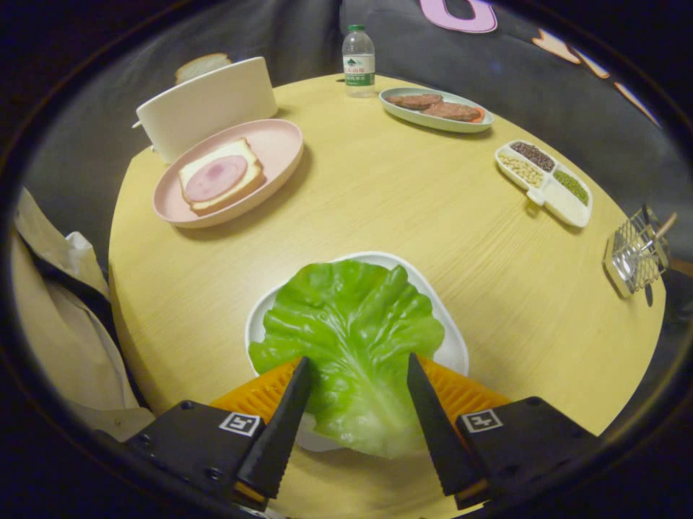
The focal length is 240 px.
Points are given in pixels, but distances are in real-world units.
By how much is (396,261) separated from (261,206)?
15.6cm

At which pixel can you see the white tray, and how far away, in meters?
(452, 347), 0.149 meters

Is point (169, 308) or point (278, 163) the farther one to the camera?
point (278, 163)

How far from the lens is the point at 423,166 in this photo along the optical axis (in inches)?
9.92

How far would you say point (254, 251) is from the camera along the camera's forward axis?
0.687 feet

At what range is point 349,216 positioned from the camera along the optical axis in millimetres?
221

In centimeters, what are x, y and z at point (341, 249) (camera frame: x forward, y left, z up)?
(20.4, 0.4, 1.0)

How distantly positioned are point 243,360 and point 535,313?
0.255 meters

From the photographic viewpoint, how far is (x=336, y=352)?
0.450 feet

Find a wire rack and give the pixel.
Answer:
(635, 252)

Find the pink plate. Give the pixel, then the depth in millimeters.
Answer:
(279,148), 266 millimeters

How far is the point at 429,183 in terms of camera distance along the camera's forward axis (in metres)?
0.238

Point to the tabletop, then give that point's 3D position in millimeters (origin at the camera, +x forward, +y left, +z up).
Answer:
(401, 217), at (217, -51, 46)

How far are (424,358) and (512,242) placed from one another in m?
0.162

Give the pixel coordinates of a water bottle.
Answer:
[359,61]

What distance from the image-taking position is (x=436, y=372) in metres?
0.109

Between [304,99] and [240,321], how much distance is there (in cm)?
51.8

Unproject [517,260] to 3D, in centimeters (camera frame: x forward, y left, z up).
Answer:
(18.4, -16.3, 0.1)

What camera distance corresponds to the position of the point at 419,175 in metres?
0.245

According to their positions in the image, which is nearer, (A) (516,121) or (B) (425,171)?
(B) (425,171)

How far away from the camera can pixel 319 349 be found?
0.462 feet

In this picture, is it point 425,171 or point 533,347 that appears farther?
point 425,171

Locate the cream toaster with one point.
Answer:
(207, 104)
